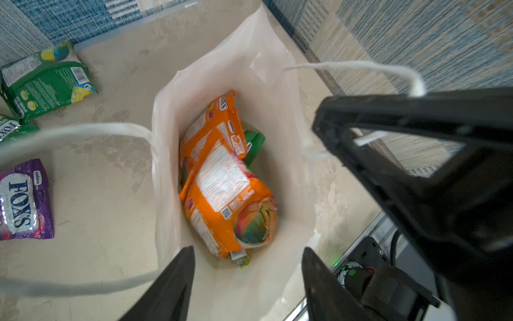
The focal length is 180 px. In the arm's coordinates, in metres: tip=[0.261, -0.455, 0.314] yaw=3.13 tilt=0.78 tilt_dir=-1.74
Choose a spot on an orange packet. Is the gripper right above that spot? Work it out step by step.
Orange packet: pixel (228, 199)
Where the gripper would land: (228, 233)
Gap right in the picture ≈ -0.001 m
Gap up in the picture ≈ 0.036 m
Picture right, in the arm's axes = (cos(yaw), sin(yaw)) = (cos(3.13), sin(3.13)) = (-1.000, 0.012)
Picture up, in the arm's axes = (-sin(yaw), cos(yaw)) = (-0.012, -1.000)
Move = gap right × picture right + gap up × picture up = -0.001 × (-1.000, 0.012) + 0.036 × (-0.012, -1.000) = (0.001, -0.036) m
Goal = tip + move = (0.261, -0.455) + (0.001, -0.036) = (0.262, -0.491) m
Distance to move = √(0.001² + (-0.036)²) = 0.036 m
Lined up (within 0.02 m)? 0.036 ≥ 0.02, so no
